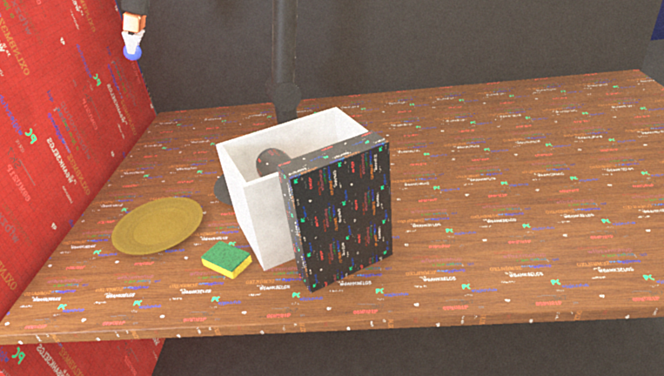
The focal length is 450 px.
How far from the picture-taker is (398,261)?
94.8 centimetres

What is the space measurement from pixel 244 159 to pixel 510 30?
41.66 inches

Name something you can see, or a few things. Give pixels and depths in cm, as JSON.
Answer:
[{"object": "sponge", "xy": [226, 259], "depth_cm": 96.6}, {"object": "plate", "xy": [157, 225], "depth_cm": 112.8}, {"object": "box", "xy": [338, 208], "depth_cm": 82.5}]

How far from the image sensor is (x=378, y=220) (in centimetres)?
89.3

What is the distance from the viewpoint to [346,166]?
2.580 feet

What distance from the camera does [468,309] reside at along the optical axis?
830 millimetres

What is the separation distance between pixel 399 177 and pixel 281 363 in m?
0.82

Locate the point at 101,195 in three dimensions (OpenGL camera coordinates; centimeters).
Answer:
(-66.5, -2.1, -128.1)

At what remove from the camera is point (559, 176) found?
113.6 cm

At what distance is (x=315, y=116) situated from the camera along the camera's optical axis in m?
1.06

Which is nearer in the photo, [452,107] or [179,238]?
[179,238]

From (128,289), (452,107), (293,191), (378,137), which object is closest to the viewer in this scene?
(293,191)

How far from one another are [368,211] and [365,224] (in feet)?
0.09

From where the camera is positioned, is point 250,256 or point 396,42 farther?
point 396,42

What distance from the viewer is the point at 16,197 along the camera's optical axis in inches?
40.10

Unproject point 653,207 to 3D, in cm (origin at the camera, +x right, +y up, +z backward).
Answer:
(71.1, -4.3, -100.7)

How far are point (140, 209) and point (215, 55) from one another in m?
0.68

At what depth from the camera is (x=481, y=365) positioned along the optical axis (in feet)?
4.87
